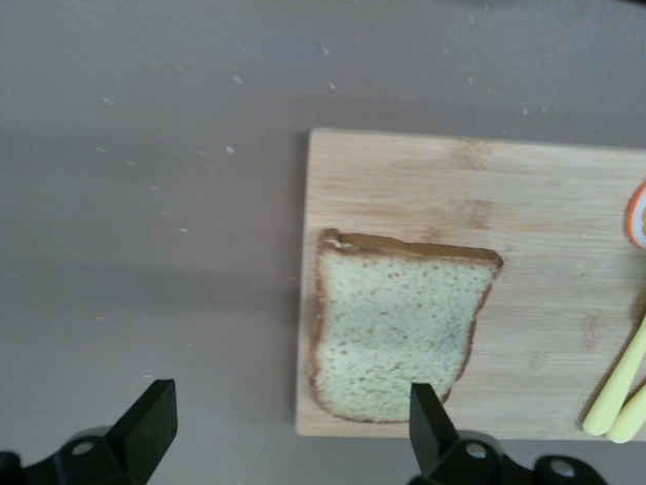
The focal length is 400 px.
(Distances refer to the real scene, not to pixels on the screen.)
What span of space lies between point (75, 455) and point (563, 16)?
29.5cm

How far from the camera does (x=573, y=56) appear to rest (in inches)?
9.12

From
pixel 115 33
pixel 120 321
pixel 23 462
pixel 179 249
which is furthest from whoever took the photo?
pixel 23 462

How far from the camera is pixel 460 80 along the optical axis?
0.772 feet

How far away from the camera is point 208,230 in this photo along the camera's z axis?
0.266 metres

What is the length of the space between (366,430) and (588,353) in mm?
179

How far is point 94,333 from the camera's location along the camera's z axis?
295mm

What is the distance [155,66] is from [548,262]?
0.901ft

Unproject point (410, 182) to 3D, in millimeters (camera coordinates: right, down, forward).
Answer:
(53, -37, 245)

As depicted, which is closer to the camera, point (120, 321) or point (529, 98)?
point (529, 98)

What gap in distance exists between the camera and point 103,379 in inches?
12.23

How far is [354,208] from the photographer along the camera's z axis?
0.251 meters

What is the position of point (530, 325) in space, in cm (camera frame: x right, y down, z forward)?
(15.0, 6.0, 28.7)

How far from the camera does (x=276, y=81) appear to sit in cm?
23.3

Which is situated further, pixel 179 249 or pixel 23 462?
pixel 23 462

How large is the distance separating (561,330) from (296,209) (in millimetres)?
211

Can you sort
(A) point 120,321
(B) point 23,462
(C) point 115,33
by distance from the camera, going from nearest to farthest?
(C) point 115,33 < (A) point 120,321 < (B) point 23,462

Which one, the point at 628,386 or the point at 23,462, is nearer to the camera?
the point at 628,386

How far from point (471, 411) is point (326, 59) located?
281 millimetres

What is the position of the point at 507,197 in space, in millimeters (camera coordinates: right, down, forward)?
(115, -28, 250)

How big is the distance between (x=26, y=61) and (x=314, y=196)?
0.591 feet

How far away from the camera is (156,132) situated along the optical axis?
0.794ft

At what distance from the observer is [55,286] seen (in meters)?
0.279
